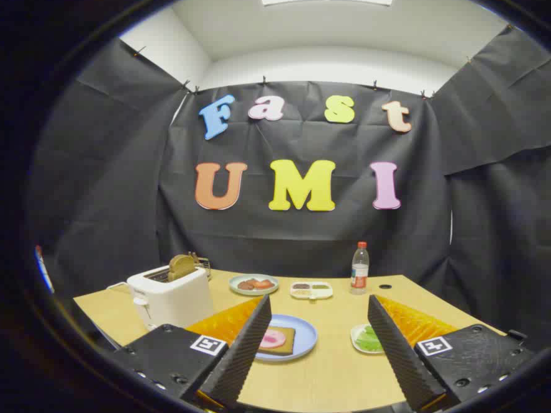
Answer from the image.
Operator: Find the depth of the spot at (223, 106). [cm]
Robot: That's 120.3 cm.
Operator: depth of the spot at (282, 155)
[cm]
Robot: Around 111.3 cm.
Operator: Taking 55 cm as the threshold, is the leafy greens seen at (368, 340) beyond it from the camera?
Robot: no
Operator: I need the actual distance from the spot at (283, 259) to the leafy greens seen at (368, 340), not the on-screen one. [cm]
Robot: The distance is about 74.0 cm.
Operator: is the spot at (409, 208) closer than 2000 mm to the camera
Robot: yes
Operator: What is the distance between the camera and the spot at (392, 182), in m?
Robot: About 0.959 m from the camera.
